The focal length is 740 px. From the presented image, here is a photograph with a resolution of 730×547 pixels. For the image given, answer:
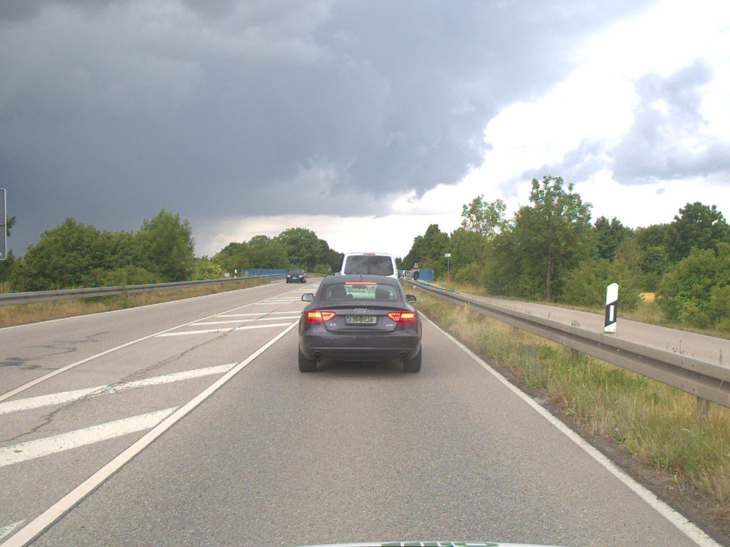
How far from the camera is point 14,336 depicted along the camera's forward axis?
16549mm

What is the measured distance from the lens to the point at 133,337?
16.5 meters

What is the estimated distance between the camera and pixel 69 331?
1776 cm

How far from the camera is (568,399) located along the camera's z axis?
309 inches

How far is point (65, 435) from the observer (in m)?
6.93

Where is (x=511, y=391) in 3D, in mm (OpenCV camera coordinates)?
(1849, 1421, 9252)

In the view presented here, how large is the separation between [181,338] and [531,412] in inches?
394

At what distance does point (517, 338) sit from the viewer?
13.8 m

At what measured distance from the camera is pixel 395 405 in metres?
8.28

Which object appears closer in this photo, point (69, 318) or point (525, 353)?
point (525, 353)

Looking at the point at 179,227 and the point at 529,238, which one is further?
the point at 179,227

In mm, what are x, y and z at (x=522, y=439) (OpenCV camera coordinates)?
(1410, 1422, 6554)

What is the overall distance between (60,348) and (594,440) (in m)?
10.9

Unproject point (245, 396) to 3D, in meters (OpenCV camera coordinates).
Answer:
(-1.41, 1.40, 8.84)

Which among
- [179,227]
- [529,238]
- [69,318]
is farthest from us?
[179,227]

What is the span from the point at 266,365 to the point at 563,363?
4.64 metres

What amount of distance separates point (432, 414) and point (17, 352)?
29.3 ft

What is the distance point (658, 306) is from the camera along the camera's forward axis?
82.6 ft

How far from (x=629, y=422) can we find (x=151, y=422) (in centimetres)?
461

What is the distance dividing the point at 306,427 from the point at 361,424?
0.56m

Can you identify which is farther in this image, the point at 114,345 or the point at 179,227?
the point at 179,227

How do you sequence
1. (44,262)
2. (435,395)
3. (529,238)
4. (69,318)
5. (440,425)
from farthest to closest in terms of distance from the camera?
1. (44,262)
2. (529,238)
3. (69,318)
4. (435,395)
5. (440,425)

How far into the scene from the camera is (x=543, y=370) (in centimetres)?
994
